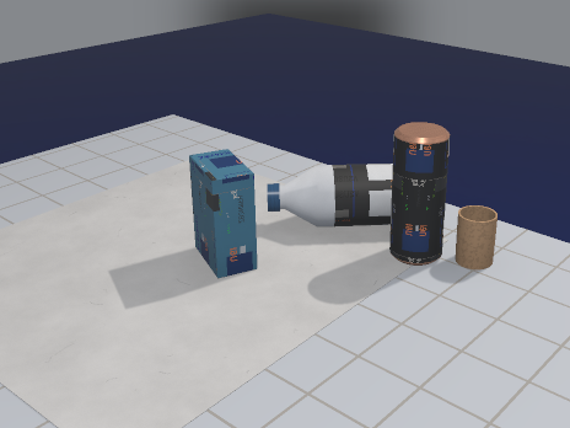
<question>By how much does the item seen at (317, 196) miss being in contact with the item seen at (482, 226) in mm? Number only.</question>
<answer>48</answer>
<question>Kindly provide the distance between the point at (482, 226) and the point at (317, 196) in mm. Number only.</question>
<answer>173</answer>
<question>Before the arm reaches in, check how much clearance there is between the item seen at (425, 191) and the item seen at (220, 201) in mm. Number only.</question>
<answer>134</answer>
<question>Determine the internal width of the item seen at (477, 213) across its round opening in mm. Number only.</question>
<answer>34</answer>
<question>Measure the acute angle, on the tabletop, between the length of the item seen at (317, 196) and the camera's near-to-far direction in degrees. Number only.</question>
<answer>89</answer>
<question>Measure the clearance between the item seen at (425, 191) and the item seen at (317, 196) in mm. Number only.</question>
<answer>17</answer>
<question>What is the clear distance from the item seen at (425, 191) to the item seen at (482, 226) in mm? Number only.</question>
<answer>13</answer>
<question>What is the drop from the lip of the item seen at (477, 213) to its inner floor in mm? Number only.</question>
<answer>50</answer>
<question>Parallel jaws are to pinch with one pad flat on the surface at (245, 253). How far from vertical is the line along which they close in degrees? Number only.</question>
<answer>90</answer>
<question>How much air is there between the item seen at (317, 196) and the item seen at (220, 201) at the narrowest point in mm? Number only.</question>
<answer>40</answer>
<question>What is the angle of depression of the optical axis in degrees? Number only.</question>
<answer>26</answer>
